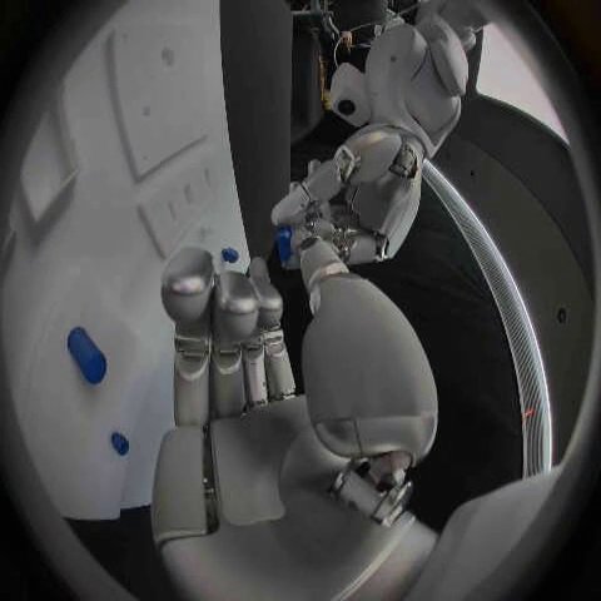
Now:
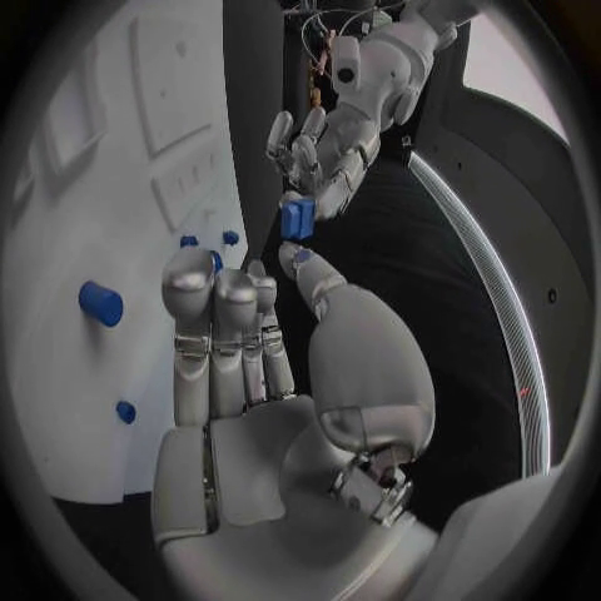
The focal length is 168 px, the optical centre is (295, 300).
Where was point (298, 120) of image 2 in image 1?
[309, 122]
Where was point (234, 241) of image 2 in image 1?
[234, 258]
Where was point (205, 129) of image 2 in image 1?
[200, 142]
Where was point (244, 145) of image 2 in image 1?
[247, 154]
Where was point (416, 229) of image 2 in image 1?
[426, 240]
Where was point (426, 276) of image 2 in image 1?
[435, 289]
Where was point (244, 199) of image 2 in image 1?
[247, 211]
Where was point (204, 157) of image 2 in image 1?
[199, 172]
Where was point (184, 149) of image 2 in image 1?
[174, 167]
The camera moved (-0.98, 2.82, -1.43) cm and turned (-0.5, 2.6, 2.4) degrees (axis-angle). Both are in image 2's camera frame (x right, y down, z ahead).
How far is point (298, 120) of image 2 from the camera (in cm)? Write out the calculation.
Same point in image 1: (309, 122)
Lens distortion: small
Without the rotation = (309, 122) rotated by (0.5, -2.6, -2.4) degrees = (294, 119)
Disparity in x = 294 - 298 = -4 px, too small to triangulate
Depth by eye ≈ 107.2 cm
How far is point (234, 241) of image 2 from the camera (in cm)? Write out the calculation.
Same point in image 1: (234, 258)
Lens distortion: too large to triangulate
Depth by eye ≈ 25.6 cm
